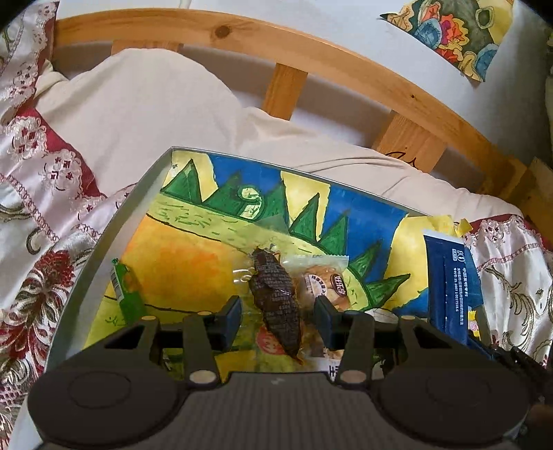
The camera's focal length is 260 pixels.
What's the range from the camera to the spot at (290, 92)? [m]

0.318

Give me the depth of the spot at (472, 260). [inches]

9.3

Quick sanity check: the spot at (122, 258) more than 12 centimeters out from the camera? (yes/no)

Yes

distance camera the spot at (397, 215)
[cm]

27.5

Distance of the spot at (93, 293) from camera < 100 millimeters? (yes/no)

No

